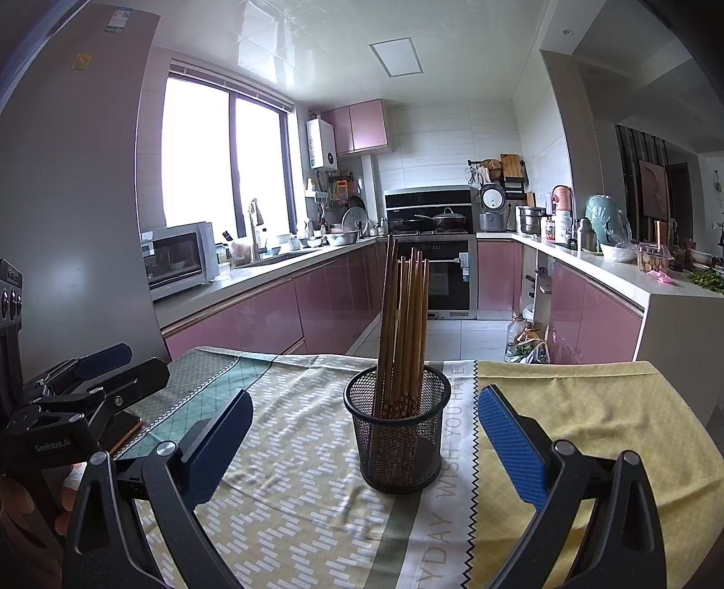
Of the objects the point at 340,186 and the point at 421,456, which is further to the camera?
the point at 340,186

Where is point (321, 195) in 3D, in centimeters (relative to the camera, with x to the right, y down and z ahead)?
(-39.9, -112.3, 245.7)

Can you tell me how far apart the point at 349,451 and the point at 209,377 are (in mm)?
322

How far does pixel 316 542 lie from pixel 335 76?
2.69 metres

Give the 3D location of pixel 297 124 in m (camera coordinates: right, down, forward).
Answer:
(-0.616, -1.785, 2.137)

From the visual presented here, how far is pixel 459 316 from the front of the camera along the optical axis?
246.8cm

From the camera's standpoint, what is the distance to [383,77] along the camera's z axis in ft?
5.84

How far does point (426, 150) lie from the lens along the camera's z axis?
2524 mm

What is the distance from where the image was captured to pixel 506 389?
13.17 inches

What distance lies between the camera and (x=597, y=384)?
0.29 m

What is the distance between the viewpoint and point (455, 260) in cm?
230.9

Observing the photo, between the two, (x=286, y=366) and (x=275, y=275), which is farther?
(x=275, y=275)

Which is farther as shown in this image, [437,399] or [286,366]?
[286,366]

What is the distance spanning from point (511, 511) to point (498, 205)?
2.75 meters

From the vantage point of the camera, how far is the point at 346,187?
277.8 cm

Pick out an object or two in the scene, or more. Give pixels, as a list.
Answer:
- black mesh cup (398,435)

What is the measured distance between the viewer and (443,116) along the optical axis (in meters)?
2.32

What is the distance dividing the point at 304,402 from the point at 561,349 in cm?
119.7
